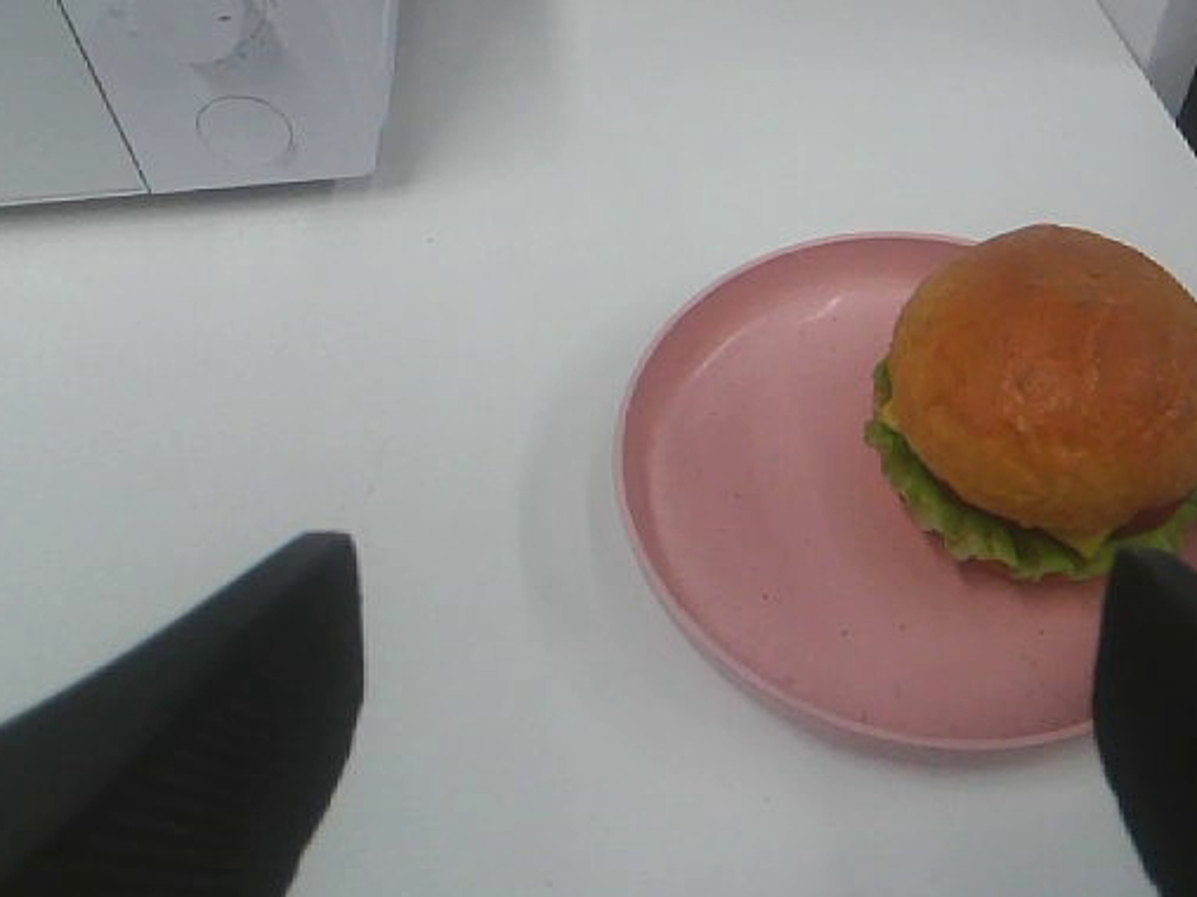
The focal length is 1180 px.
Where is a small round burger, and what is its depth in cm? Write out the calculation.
Position in the image: (1051, 395)
Edge pixels: (1027, 576), (1074, 230)
Span in pixels = sqrt((1074 - 1027)**2 + (576 - 230)**2) = 349 px
Physical span ~ 10.2 cm
Distance = focal length * physical span / span in pixels = 1180 * 10.2 / 349 = 34.5 cm
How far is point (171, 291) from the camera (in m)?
0.466
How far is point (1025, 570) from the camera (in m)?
0.349
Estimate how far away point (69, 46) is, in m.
0.432
